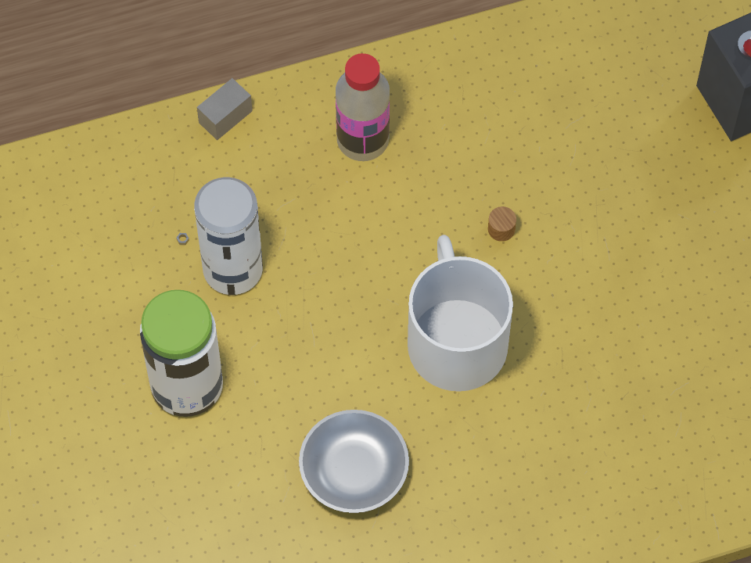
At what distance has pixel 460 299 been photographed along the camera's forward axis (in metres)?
2.370

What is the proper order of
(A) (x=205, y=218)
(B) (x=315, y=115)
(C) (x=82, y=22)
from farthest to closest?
(C) (x=82, y=22) > (B) (x=315, y=115) > (A) (x=205, y=218)

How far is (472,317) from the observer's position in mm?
2365

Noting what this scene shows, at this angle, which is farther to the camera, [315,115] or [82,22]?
[82,22]

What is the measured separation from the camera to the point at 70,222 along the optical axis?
94.76 inches

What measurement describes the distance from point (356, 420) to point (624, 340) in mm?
248

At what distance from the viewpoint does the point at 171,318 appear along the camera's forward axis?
2.215m

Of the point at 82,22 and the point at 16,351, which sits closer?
the point at 16,351

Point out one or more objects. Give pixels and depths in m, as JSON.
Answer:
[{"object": "bowl", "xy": [353, 460], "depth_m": 2.309}, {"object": "jar", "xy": [181, 353], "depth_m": 2.204}]

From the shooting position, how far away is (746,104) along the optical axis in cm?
238.1

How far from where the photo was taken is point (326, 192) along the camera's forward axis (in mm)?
2419

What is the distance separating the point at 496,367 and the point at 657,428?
0.148 m

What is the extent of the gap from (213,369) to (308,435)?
10.3 centimetres

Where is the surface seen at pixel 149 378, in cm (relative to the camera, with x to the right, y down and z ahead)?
(-19.2, 8.3, 229.2)

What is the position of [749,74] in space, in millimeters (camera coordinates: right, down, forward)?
(326, -181, 2352)

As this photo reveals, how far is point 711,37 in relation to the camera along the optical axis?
7.784 ft

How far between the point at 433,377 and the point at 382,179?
0.206 metres

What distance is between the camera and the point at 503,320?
2.341 metres
